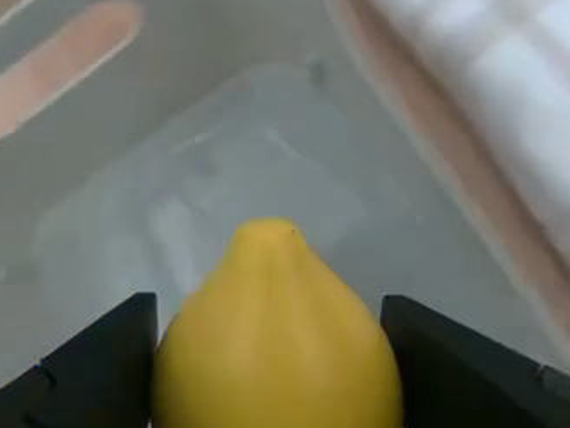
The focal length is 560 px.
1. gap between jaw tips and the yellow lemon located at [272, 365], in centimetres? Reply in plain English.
Distance from the fingertips to the yellow lemon located at [272, 365]: 3.2 centimetres.
